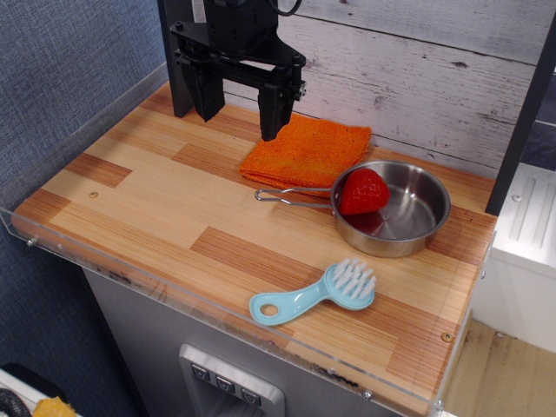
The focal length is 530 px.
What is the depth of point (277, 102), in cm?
35.0
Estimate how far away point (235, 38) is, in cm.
33.2
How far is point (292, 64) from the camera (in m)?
0.332
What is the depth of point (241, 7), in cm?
31.5
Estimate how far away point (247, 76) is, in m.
0.359
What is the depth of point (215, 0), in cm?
31.9
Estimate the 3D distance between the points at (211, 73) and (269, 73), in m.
0.045
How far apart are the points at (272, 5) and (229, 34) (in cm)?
3.9
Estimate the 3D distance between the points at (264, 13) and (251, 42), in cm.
2.1
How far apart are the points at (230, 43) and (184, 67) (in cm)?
4.8
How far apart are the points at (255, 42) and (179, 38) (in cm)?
6.0
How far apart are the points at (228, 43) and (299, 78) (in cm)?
5.1
